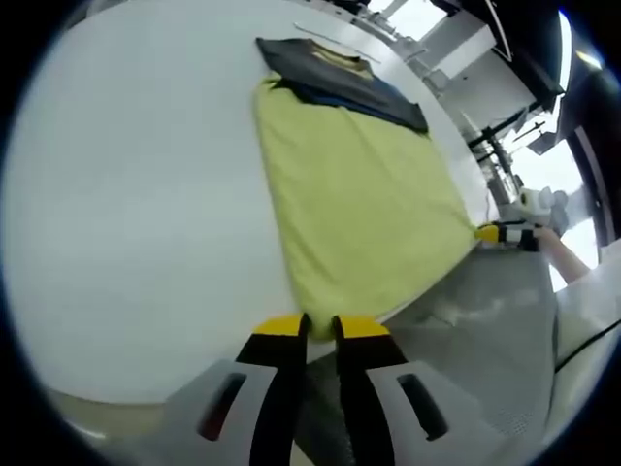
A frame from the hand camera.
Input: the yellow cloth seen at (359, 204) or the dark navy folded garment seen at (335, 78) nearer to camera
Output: the yellow cloth
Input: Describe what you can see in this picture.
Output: Your gripper is holding the near edge of a yellow-green cloth on a white surface, while another yellow-tipped gripper is at a corner on the right and dark fabric lies at the far end.
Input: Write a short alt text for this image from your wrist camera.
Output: A gripper with yellow tips pinches the edge of a yellow-green cloth on a white table, with dark fabric lying at its far end.
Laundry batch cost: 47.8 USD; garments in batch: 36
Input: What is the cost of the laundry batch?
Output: The laundry batch costs 47.8 USD.
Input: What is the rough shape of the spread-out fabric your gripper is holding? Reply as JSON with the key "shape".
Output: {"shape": "four-sided"}
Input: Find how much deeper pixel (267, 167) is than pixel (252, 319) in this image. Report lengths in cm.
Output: about 3.9 cm
